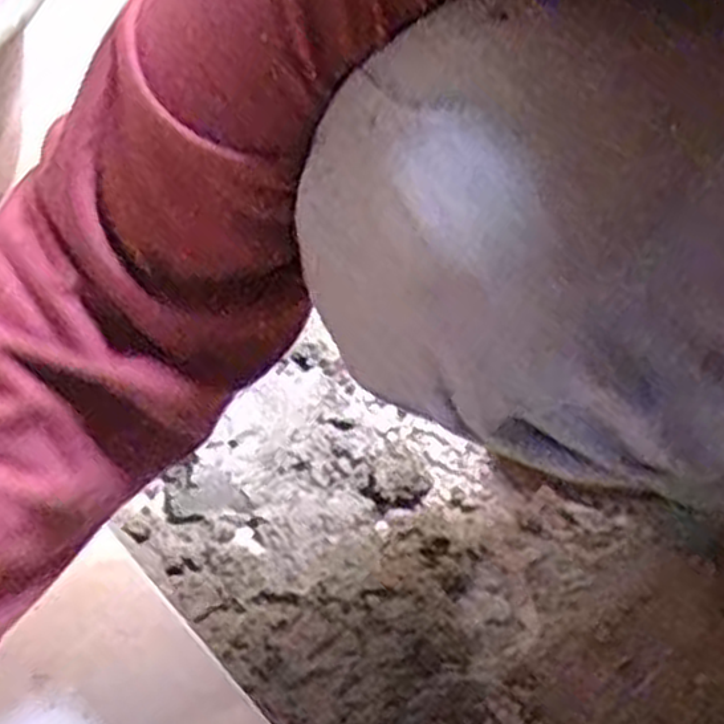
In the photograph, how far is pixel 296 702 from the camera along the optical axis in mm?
503

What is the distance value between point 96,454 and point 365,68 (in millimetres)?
146

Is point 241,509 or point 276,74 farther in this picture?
point 241,509

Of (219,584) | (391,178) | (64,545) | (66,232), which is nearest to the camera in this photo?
(391,178)

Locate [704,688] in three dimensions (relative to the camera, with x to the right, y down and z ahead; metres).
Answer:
(0.180, 0.174, 0.547)

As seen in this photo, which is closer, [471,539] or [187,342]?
[187,342]

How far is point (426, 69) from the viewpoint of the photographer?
266 millimetres

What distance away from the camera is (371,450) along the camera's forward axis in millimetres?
606

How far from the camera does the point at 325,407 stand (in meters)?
0.618

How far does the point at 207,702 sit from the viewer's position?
47.5cm

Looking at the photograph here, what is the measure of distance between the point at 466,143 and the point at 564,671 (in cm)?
37.0

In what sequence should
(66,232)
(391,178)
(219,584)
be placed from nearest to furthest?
(391,178)
(66,232)
(219,584)

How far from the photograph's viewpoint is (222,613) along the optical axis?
53.8 centimetres

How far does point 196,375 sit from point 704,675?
14.02 inches

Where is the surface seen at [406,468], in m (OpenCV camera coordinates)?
(0.025, 0.063, 0.598)

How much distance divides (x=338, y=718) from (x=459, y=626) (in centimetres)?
8.7

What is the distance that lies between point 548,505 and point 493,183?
0.377m

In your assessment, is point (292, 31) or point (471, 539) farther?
point (471, 539)

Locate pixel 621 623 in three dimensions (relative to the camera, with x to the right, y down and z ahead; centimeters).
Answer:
(13.8, 14.2, 55.7)

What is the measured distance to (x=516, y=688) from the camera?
534 millimetres

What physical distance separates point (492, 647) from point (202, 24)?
0.379 metres

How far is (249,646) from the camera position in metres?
0.524

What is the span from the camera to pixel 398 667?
0.527 m
